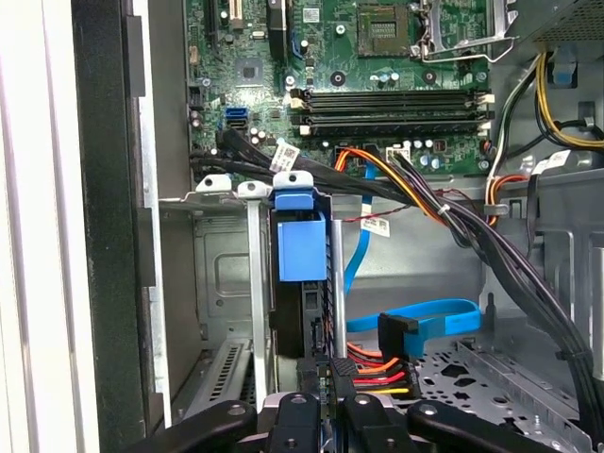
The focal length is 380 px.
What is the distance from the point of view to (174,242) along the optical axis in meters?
0.25

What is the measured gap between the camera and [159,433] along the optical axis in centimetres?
9.5

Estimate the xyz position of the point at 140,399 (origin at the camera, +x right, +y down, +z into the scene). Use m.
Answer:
(-0.064, 0.067, 0.147)

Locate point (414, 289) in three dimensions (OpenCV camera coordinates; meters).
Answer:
(0.101, 0.050, 0.329)

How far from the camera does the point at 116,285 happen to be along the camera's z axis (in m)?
0.14

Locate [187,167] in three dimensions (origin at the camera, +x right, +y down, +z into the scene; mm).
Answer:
(-86, -49, 286)

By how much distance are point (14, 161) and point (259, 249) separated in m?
0.28

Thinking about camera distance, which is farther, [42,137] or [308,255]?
[42,137]

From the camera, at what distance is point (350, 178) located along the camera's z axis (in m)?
0.24

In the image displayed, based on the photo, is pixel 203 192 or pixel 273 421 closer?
pixel 273 421

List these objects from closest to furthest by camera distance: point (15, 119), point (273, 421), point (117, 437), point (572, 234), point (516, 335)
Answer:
point (273, 421)
point (117, 437)
point (572, 234)
point (516, 335)
point (15, 119)

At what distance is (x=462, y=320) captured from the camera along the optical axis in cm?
18.3

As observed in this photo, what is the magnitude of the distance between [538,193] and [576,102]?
0.444 ft

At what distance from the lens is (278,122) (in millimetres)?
301

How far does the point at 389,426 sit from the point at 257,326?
0.270 feet

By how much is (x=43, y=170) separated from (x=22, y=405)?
0.668ft

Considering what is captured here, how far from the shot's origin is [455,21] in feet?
1.00

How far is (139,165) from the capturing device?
150 millimetres

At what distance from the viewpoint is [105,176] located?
143 mm

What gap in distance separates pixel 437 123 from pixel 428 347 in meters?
0.19

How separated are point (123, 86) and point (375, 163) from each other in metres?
0.17

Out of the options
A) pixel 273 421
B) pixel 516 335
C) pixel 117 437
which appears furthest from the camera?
pixel 516 335

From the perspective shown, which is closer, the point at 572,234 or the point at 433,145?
the point at 572,234
